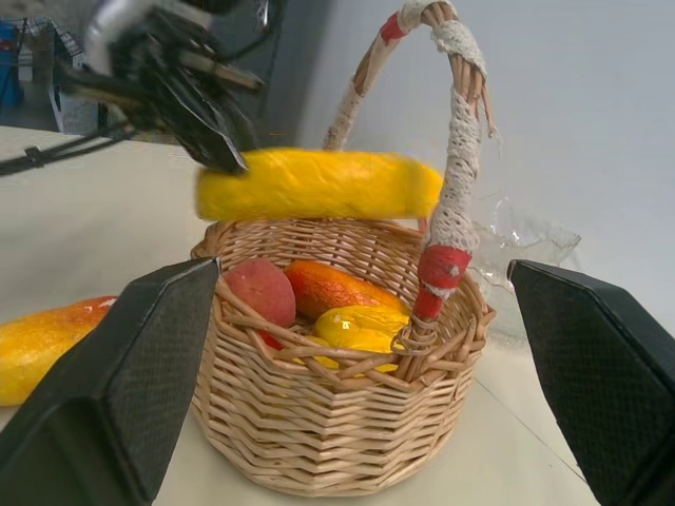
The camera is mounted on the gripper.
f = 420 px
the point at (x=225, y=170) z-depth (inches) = 8.5
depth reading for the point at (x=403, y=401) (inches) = 7.8
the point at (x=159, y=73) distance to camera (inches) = 7.8
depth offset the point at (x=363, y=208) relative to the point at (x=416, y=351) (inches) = 2.3
